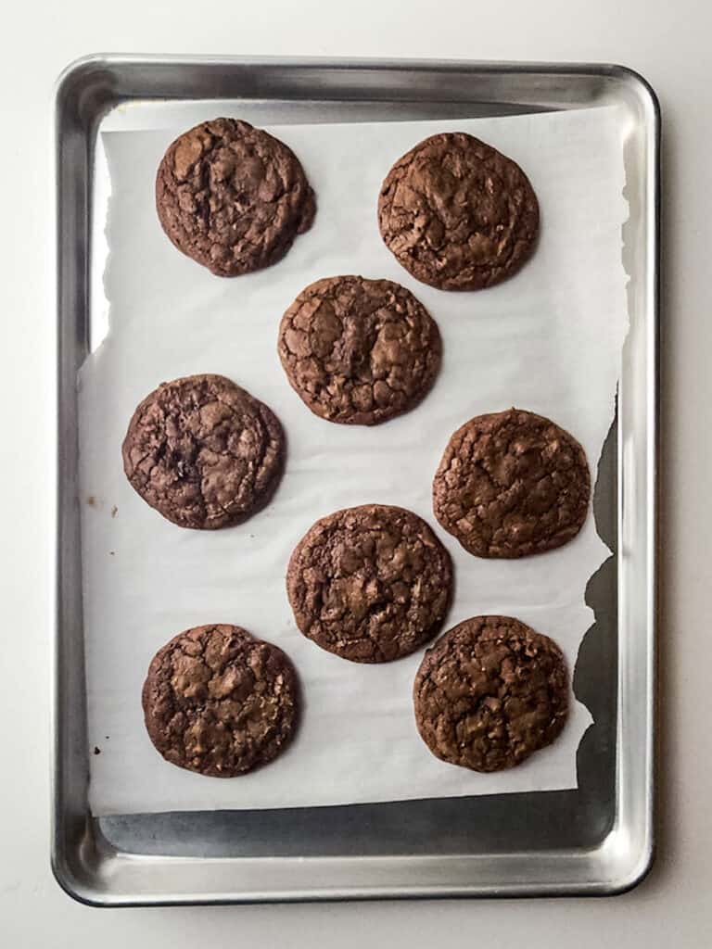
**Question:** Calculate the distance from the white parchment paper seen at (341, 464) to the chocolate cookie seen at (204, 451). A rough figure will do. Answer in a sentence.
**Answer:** They're about 7 cm apart.

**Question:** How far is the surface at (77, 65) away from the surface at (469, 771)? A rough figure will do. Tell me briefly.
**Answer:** ~43 cm

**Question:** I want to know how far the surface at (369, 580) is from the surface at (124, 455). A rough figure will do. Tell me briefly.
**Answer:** Roughly 15 cm in a straight line.

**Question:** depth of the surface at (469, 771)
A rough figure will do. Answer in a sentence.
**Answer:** I'd say 72 cm.

